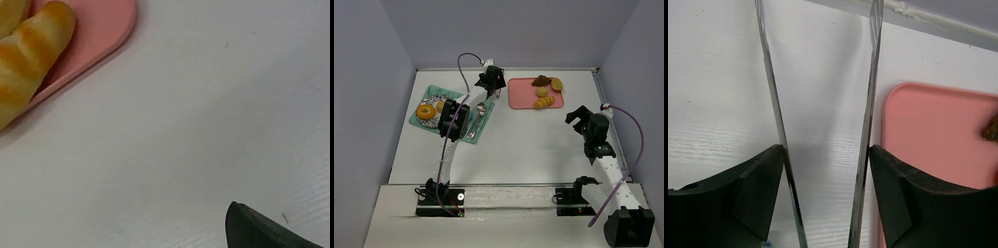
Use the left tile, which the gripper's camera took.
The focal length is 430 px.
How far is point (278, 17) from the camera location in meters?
0.304

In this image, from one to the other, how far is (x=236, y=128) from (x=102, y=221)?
118 mm

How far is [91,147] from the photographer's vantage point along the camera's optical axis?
333mm

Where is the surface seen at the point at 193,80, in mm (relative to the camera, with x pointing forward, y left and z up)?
(315, -19, 31)

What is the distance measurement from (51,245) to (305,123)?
20.5 cm

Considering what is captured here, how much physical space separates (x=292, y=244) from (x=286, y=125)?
18.6 centimetres

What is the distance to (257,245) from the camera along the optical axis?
0.382 ft

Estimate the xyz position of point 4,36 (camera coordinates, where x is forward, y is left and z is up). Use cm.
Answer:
(37.1, 14.1, 7.7)

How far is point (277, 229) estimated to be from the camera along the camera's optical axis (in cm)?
11.8

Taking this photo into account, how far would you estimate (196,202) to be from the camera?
0.289 m

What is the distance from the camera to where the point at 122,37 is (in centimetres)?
33.9

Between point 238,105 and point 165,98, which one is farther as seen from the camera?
point 165,98

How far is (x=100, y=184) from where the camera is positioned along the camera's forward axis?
1.052 feet

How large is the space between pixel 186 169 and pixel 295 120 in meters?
0.077

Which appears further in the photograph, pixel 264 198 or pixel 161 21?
pixel 161 21

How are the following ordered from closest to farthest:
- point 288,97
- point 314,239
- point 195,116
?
point 314,239
point 288,97
point 195,116

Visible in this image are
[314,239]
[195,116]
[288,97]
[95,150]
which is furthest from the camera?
[95,150]

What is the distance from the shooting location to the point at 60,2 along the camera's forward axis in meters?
0.353

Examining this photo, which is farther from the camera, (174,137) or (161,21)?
(161,21)

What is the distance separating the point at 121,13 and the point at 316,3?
0.476 feet

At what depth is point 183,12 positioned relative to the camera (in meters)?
0.333

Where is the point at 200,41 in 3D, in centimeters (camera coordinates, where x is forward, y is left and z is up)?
(32.2, -2.5, 5.9)

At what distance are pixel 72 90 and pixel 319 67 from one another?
187 mm
